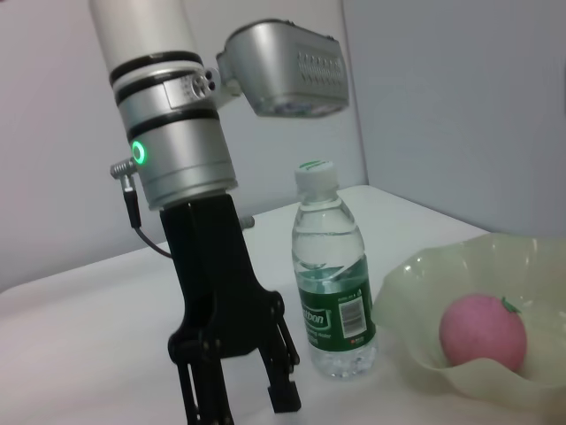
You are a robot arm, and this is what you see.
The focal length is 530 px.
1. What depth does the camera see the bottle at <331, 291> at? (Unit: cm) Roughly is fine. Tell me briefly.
42 centimeters from the camera.
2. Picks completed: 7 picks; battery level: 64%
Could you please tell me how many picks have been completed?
So far, 7 picks have been completed.
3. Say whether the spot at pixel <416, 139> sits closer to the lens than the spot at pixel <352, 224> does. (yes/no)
No.
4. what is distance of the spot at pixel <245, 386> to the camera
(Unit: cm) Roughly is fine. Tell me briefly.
It's 46 centimeters away.
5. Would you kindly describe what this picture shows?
A silver and black robot arm with a gripper is over a white surface, next to a bottle of water and a pale bowl holding a round fruit-like object.
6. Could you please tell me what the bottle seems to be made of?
It seems to be made of clear plastic.
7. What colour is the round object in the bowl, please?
Pink
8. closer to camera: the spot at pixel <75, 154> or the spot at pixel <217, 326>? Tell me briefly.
I'd say the spot at pixel <217, 326>.
